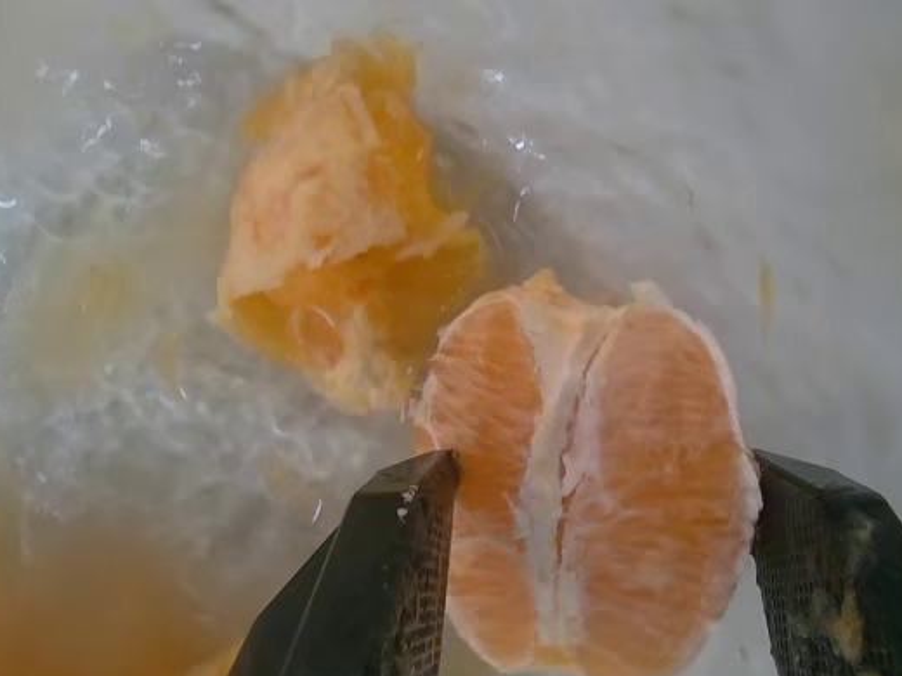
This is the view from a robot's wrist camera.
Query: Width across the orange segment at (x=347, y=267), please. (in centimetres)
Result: Looks like 3.9 cm.
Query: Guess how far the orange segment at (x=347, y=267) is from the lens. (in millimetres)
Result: It's roughly 102 mm from the lens.
